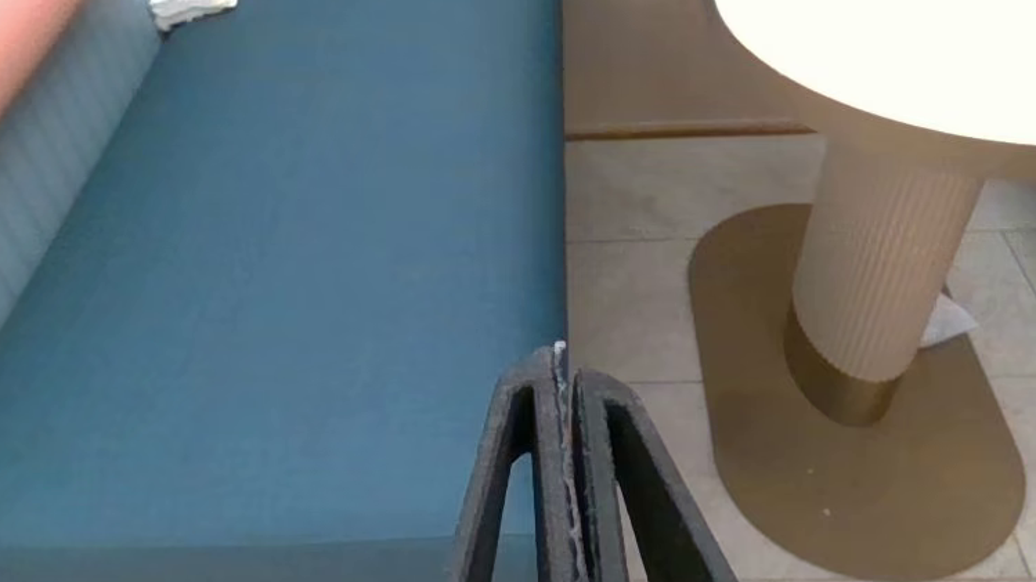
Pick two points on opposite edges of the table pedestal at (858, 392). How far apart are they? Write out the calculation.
True span ≈ 48.6 cm
Edge pixels: (825, 162), (886, 579)
Span in the image = √((886 − 825)² + (579 − 162)²) = 421 px
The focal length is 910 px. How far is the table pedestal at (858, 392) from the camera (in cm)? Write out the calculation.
Depth = focal length × true span ÷ span in the image = 910 × 48.6 ÷ 421 = 105.0 cm
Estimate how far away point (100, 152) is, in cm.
95.9
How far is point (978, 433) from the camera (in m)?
1.14
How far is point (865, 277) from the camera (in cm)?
101.9
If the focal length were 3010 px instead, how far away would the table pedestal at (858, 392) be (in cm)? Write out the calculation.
Depth = focal length × true span ÷ span in the image = 3010 × 48.6 ÷ 421 = 347.5 cm
